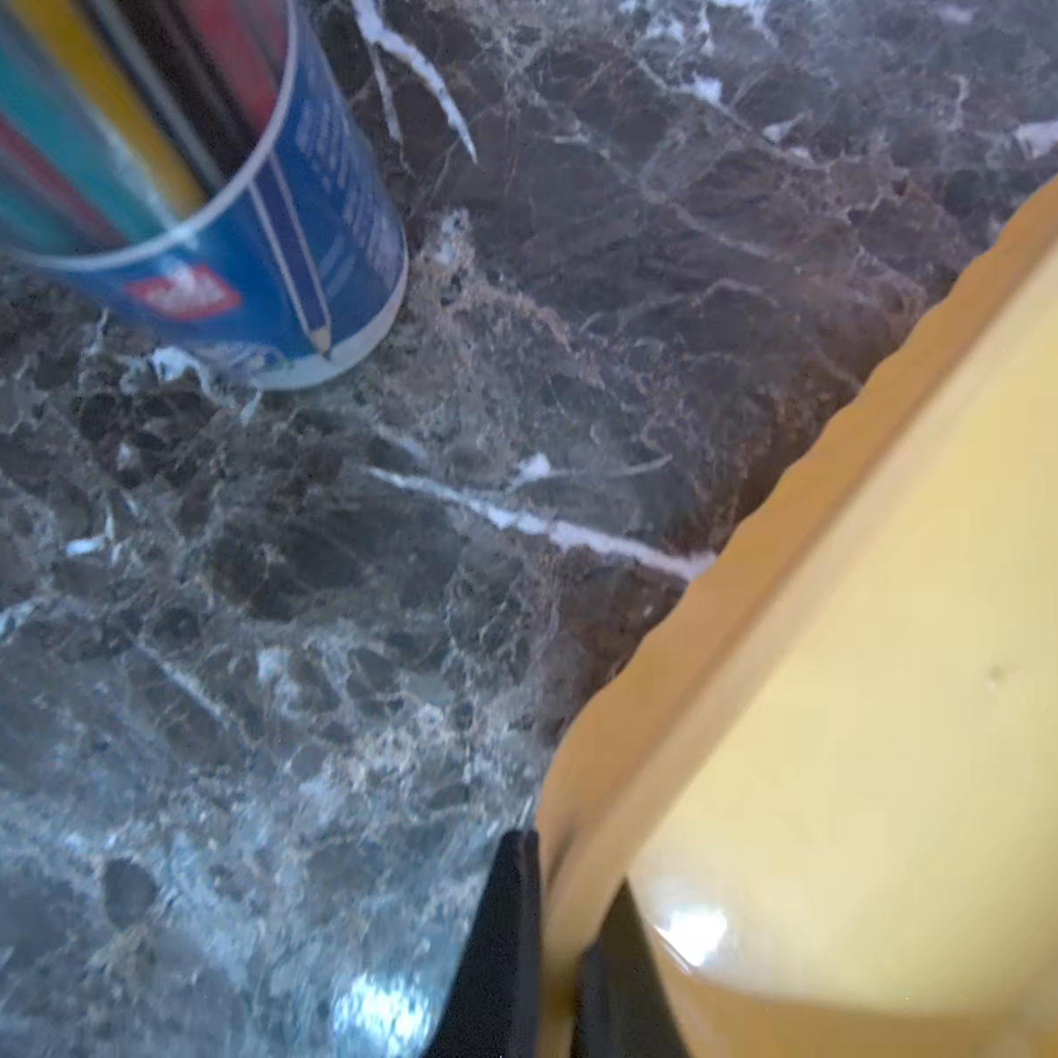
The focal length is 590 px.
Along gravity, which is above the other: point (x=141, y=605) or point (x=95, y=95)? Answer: point (x=95, y=95)
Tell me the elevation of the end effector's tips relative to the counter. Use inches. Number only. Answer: 2.4
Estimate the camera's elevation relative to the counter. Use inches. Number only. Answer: 6.3
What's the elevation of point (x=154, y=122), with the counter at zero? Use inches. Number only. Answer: 3.3
